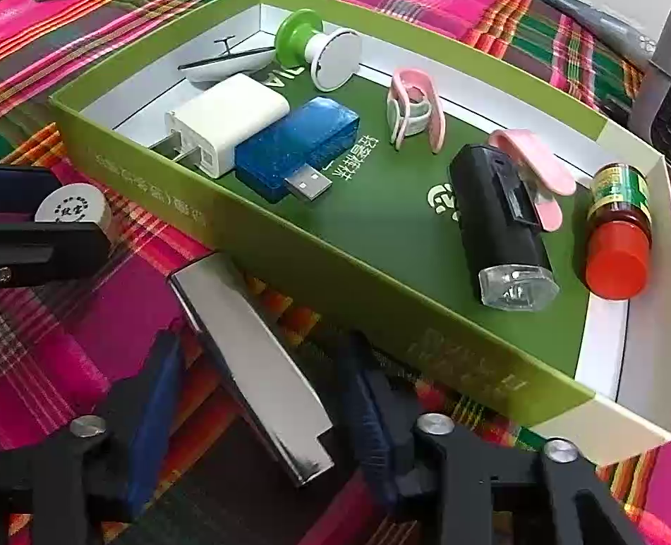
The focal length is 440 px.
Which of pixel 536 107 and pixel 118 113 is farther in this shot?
pixel 536 107

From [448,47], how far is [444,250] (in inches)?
4.18

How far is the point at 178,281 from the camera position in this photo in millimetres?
123

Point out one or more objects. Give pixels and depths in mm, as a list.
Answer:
- black torch (506,219): 140 mm
- green box (330,297): 123 mm
- red-capped bottle (616,233): 141 mm
- flat silver bar (260,374): 113 mm
- small white bottle (73,209): 122 mm

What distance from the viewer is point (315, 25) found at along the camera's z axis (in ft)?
0.630

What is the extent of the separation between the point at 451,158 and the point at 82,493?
0.181 m

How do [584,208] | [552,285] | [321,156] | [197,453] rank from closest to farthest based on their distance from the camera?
[197,453] < [552,285] < [321,156] < [584,208]

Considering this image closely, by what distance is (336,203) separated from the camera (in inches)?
6.31

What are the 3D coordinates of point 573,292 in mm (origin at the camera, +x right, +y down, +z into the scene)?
(96, 10, 155)

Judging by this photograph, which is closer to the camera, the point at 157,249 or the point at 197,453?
the point at 197,453

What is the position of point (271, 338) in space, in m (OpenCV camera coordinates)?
(-0.017, 0.019, 0.119)

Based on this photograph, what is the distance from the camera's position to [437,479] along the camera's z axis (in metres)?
0.073

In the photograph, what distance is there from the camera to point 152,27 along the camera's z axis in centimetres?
22.3

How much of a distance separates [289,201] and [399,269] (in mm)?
47

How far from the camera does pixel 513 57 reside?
24.7cm

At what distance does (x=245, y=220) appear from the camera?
11.6 centimetres

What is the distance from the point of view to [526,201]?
0.481 ft

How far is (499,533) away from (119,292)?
142 millimetres
